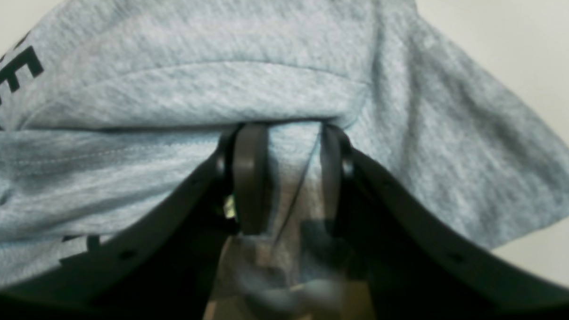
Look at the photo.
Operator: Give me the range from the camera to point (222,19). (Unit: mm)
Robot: 102 millimetres or so.
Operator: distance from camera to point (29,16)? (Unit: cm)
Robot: Close to 13.8 centimetres.
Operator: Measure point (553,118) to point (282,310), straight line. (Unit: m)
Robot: 0.139 metres
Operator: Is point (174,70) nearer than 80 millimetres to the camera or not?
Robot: No.
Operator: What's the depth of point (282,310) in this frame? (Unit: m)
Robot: I'd estimate 0.113 metres.
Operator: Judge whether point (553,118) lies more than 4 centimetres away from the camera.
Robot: Yes.
